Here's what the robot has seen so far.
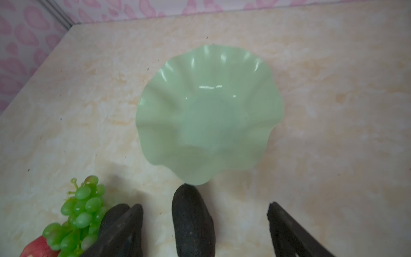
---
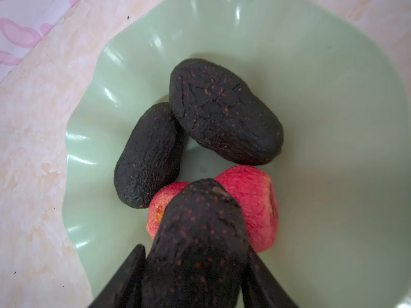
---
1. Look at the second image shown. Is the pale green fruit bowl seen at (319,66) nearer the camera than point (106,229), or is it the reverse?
pale green fruit bowl seen at (319,66)
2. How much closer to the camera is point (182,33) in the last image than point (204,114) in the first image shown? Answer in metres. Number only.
0.154
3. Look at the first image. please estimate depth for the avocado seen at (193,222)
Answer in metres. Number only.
0.177
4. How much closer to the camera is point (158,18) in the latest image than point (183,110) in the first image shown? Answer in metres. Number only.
0.169
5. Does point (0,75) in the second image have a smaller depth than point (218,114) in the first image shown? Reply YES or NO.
NO
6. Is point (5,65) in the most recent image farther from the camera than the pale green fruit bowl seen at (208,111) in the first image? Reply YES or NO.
YES
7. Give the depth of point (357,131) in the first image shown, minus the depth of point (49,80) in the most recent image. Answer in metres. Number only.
-0.055
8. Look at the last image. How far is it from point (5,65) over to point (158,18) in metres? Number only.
0.476
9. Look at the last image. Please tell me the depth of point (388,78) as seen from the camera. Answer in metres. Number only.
0.082
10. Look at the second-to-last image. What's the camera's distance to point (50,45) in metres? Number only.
0.586
